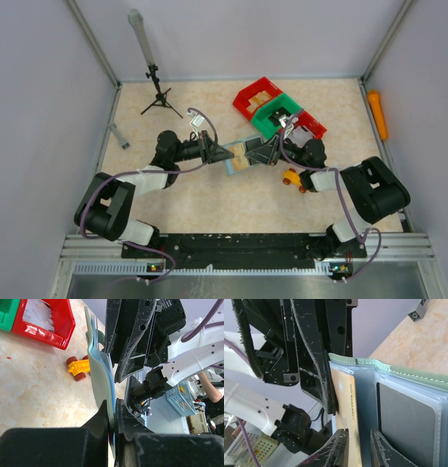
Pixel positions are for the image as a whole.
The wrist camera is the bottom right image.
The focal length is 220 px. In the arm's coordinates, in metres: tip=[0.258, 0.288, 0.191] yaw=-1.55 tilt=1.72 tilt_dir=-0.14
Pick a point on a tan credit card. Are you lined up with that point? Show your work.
Tan credit card: pixel (346, 401)
Spot straight below the gripper: (359, 433)
Error right in the picture ≈ 0.002 m
Error up in the picture ≈ 0.020 m
Picture right, in the arm's axes = (cos(yaw), sin(yaw)) = (cos(-1.55), sin(-1.55)) = (0.021, -1.000)
Picture up, in the arm's axes = (-sin(yaw), cos(yaw)) = (1.000, 0.021)
Move = error right · picture right + error up · picture up = 0.002 · (0.021, -1.000) + 0.020 · (1.000, 0.021) = (0.020, -0.002) m
Target = tip + move = (0.258, 0.288) + (0.020, -0.002) = (0.278, 0.286) m
Distance to move = √(0.020² + (-0.002)²) = 0.02010 m
Lined up (within 0.02 m)? 0.02010 ≥ 0.02, so no
